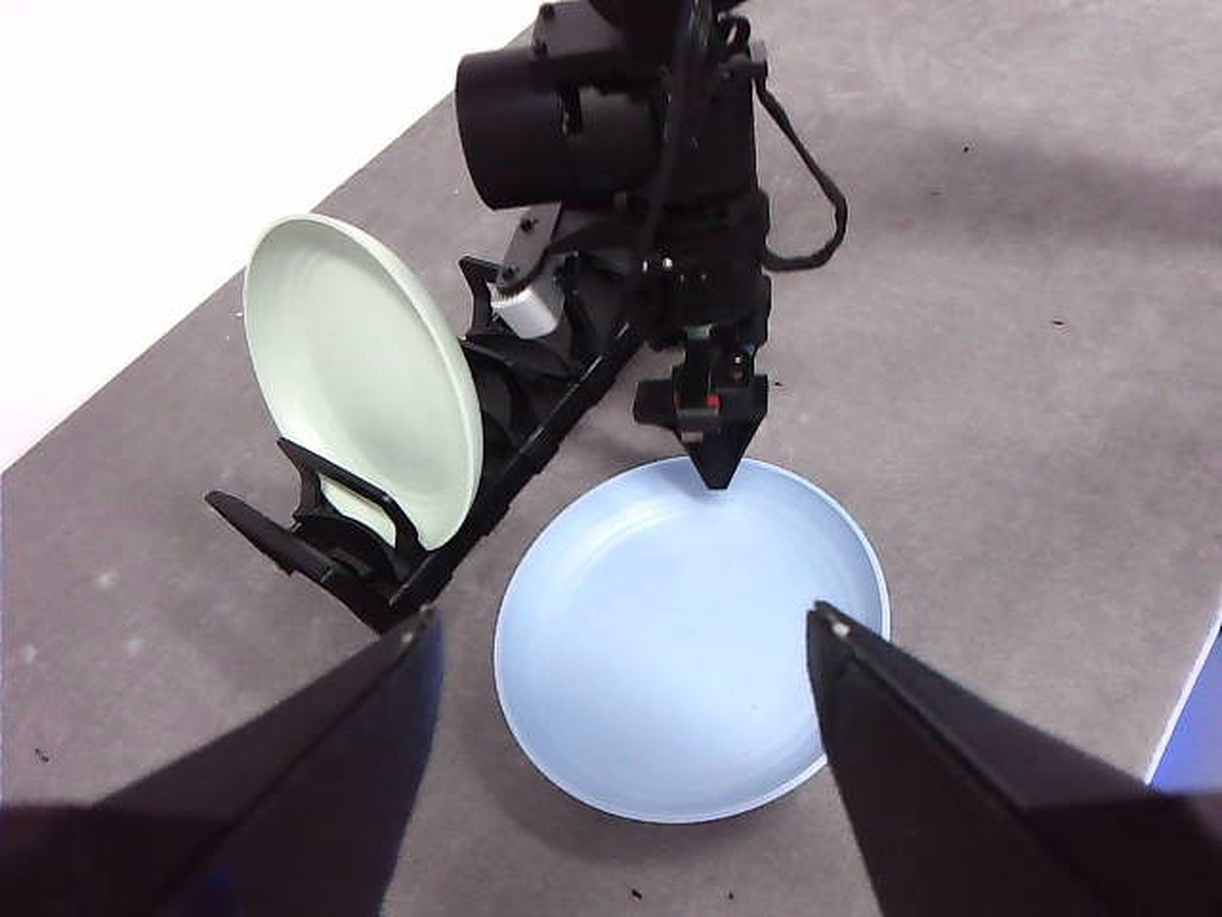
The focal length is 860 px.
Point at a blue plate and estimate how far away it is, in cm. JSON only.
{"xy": [690, 661], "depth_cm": 44.2}
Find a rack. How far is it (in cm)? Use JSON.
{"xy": [501, 444], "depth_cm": 54.5}
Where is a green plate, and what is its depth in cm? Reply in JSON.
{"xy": [363, 371], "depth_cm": 50.4}
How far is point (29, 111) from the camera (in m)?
0.632
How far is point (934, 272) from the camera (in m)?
0.558
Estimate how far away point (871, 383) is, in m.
0.517
